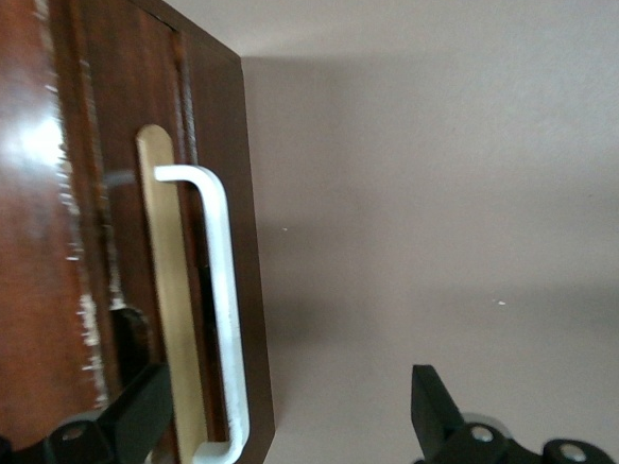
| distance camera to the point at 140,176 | 7.7 in |
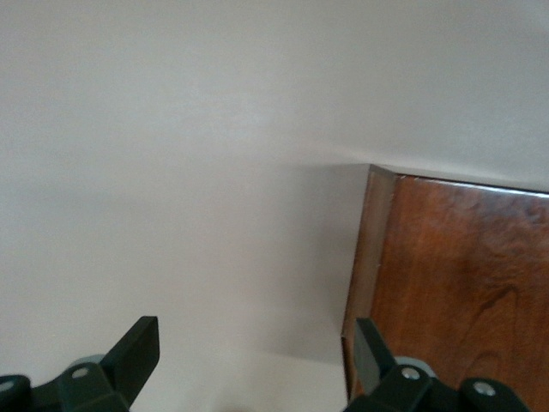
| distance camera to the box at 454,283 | 15.7 in |
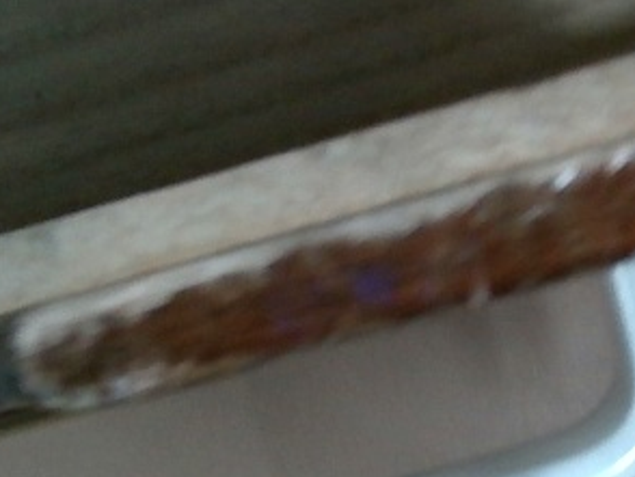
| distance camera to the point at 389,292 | 4.4 in |
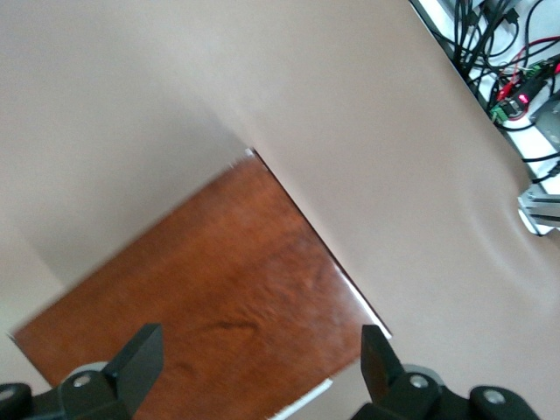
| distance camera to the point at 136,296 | 14.6 in |
